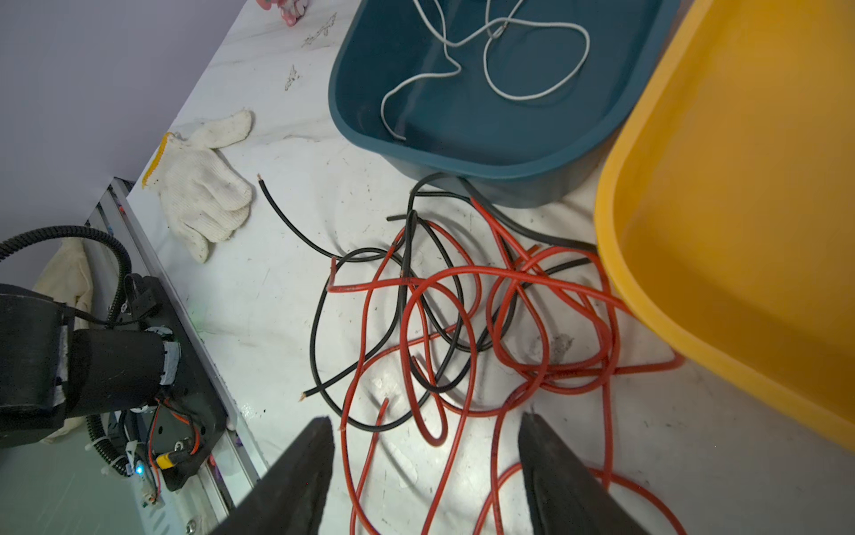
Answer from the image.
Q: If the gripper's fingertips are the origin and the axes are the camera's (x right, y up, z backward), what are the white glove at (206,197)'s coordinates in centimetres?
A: (-21.4, 10.7, -20.4)
